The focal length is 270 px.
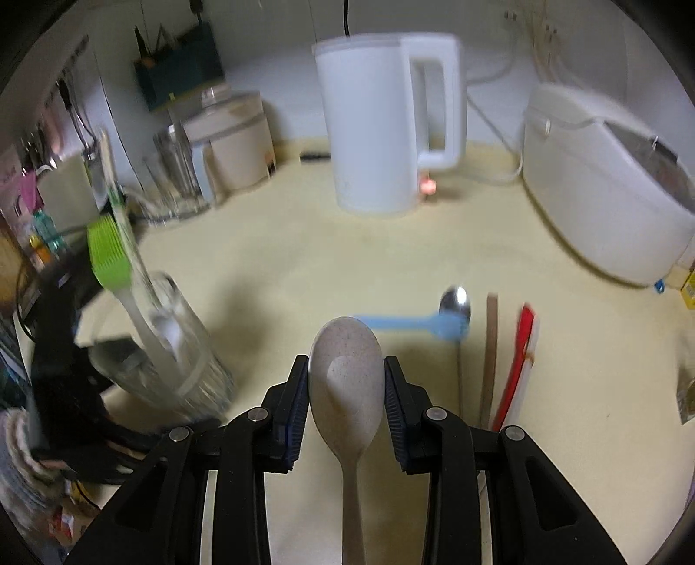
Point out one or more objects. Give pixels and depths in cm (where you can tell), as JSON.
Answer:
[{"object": "beige appliance", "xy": [235, 144], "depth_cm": 40.1}, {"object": "red utensil", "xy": [519, 361], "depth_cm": 18.2}, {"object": "rice cooker", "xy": [608, 187]}, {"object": "speckled beige spoon", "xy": [348, 383], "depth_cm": 10.2}, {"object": "white kettle", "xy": [382, 122], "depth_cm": 25.8}, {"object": "brown stick", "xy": [491, 348], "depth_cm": 19.9}]

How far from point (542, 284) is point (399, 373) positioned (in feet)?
0.79

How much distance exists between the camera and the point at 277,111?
0.47 metres

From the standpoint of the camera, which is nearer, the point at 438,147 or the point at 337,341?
the point at 337,341

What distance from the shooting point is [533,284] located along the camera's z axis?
0.24 m

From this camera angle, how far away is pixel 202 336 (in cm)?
16.9

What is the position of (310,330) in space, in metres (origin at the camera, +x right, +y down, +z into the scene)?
(-0.030, 0.031, 0.241)

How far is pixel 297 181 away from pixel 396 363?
1.482ft

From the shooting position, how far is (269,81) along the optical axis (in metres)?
0.42

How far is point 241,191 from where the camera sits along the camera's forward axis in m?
0.48

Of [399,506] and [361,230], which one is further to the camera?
[361,230]

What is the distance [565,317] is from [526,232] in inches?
5.73

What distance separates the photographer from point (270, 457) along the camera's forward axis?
0.216 feet

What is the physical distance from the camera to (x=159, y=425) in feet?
0.60

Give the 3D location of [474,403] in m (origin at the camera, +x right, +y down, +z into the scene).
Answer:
(0.098, 0.080, 0.173)

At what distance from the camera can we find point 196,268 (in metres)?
0.33

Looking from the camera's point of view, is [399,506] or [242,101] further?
[242,101]

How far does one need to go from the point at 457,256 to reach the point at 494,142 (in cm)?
34.3
